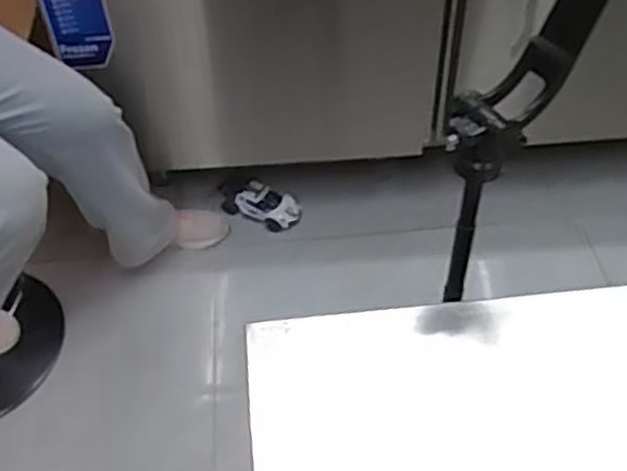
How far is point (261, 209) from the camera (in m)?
1.666
